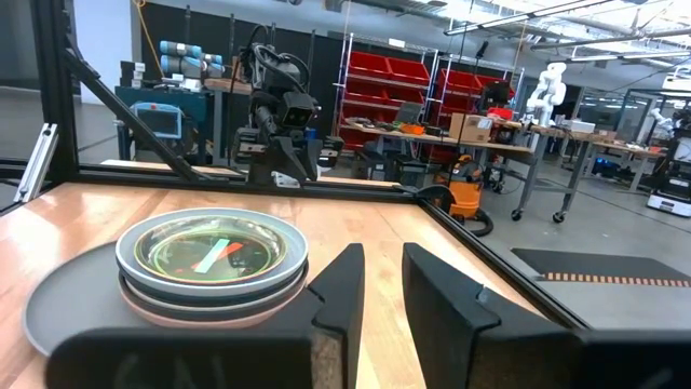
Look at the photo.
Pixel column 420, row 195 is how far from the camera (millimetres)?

802

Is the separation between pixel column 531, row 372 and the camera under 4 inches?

Yes

